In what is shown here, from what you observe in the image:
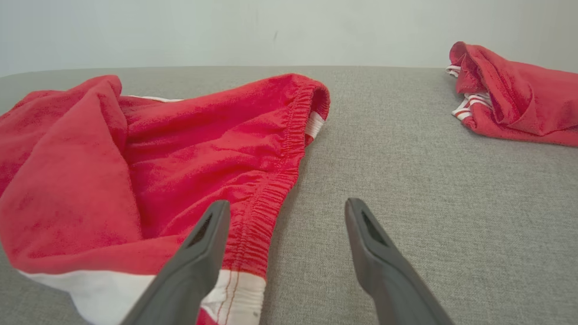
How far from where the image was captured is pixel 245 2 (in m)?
0.588

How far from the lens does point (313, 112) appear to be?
23.3cm

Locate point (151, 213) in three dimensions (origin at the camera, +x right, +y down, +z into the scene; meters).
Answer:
(-0.087, 0.032, 0.181)

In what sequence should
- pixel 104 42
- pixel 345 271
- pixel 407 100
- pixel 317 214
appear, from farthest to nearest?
pixel 104 42, pixel 407 100, pixel 317 214, pixel 345 271

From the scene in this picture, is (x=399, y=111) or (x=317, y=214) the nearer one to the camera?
(x=317, y=214)

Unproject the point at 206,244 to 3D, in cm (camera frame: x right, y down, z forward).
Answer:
(-2.5, 2.5, 8.5)

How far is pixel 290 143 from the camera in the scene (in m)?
0.207

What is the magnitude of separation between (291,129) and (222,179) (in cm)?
6.0

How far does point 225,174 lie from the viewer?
0.194m

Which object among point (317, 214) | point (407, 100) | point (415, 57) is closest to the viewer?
point (317, 214)

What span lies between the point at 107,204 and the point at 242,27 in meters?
0.543

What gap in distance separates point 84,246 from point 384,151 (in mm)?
207

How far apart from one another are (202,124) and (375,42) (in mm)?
460

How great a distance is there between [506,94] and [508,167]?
3.11 inches

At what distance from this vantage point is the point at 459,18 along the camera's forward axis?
0.529 meters

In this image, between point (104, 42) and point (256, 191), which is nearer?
point (256, 191)

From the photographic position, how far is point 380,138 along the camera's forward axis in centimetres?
24.8

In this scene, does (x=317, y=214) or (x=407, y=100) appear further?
(x=407, y=100)

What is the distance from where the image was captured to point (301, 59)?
62.2 cm

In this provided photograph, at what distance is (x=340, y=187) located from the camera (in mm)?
204

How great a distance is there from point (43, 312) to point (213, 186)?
0.120 m

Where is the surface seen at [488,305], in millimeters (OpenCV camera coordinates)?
(102, 72, 134)

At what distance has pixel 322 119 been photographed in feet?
0.776
